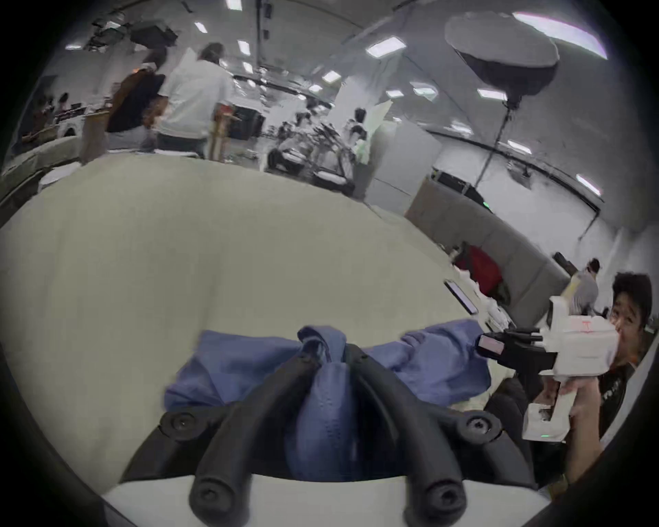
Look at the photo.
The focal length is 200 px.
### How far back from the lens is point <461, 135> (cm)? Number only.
539.7

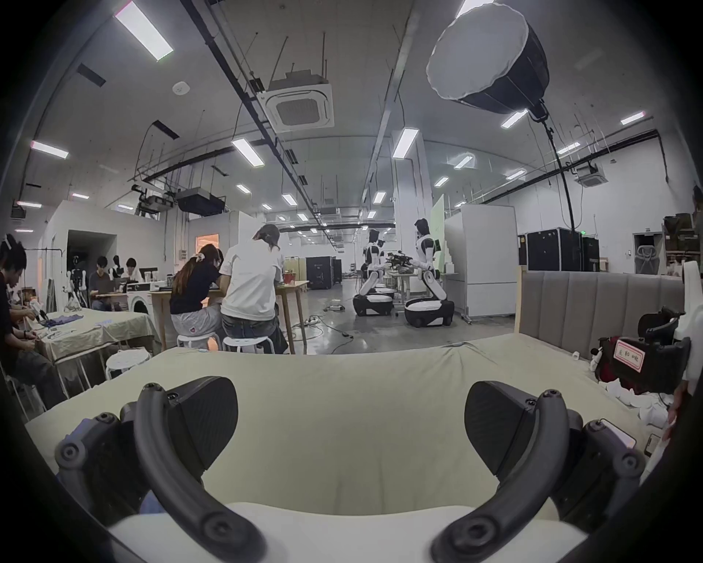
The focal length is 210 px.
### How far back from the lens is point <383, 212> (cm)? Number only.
731.4

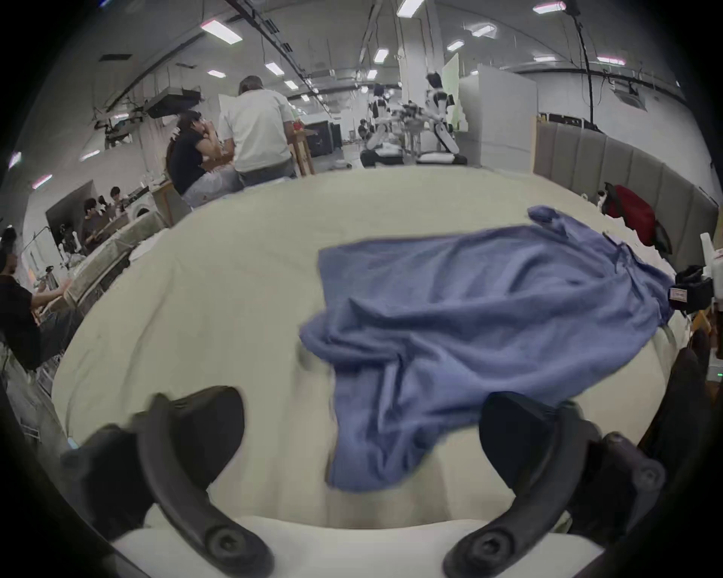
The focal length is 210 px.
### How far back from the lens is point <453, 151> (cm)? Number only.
239.6

